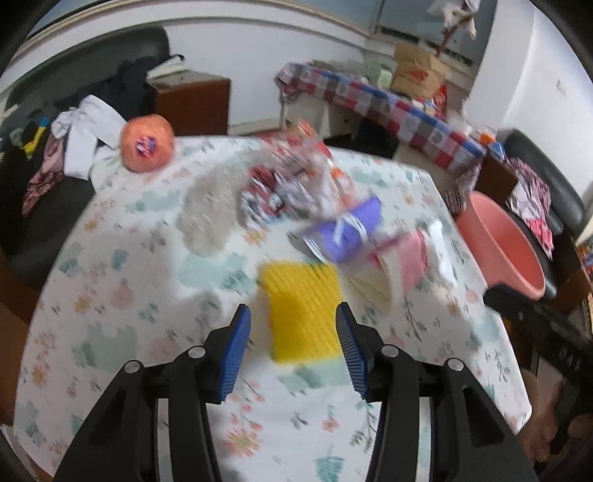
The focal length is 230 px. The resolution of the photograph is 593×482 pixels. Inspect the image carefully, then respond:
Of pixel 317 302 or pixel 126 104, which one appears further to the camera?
pixel 126 104

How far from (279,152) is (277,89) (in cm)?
147.3

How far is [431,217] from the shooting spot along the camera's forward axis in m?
0.291

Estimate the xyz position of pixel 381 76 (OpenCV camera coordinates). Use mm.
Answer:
(530, -1068, 1018)

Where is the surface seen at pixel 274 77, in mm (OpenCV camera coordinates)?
(-138, -1163, 1199)

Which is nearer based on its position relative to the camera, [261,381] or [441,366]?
[441,366]

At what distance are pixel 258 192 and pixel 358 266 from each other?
0.378 feet

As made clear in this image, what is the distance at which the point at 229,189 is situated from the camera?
19.3cm

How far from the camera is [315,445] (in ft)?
0.350

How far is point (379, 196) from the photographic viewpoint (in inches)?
11.54

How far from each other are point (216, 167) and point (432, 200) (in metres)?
0.328

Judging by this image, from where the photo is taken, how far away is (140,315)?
0.141m

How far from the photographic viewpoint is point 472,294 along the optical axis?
210mm

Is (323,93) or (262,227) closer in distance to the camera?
(262,227)

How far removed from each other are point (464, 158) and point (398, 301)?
3.290 feet

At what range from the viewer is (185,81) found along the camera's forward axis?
390mm

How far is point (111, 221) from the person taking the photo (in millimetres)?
186

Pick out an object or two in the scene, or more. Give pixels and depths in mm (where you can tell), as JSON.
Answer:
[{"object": "floral table", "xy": [111, 334], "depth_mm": 124}, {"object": "yellow foam net", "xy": [302, 308]}, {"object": "black sofa", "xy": [566, 192]}, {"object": "net sleeve", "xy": [146, 143]}, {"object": "pink packet", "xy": [411, 256], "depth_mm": 185}, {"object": "purple packet", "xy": [345, 234], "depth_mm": 200}]
